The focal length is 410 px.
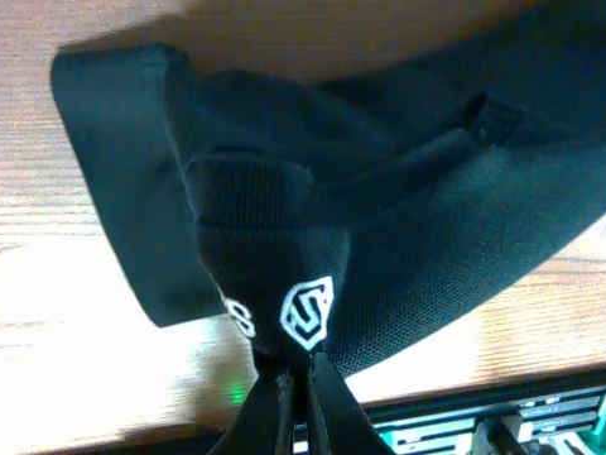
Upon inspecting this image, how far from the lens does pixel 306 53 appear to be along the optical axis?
10.31 inches

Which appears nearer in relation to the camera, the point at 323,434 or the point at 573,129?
the point at 323,434

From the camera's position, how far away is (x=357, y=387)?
37.9 cm

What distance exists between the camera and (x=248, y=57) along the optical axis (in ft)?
0.845

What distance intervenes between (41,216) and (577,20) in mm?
386

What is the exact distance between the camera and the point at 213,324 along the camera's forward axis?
13.00 inches

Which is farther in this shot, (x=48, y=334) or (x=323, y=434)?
(x=48, y=334)

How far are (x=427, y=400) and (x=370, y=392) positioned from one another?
6.0 centimetres

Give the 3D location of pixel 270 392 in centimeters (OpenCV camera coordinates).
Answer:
(-0.6, 2.9, 7.3)

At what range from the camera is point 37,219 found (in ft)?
0.905

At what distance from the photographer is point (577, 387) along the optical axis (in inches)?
15.85

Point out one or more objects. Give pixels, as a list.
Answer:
- clothes [423,214]

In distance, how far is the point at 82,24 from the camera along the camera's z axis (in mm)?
237

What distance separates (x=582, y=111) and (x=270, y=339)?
0.921 ft

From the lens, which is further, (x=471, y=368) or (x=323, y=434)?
(x=471, y=368)

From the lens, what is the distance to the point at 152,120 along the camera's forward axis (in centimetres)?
25.1

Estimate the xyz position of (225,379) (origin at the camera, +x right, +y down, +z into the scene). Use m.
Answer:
(-0.067, 0.132, 0.354)

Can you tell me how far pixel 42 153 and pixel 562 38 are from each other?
351 millimetres
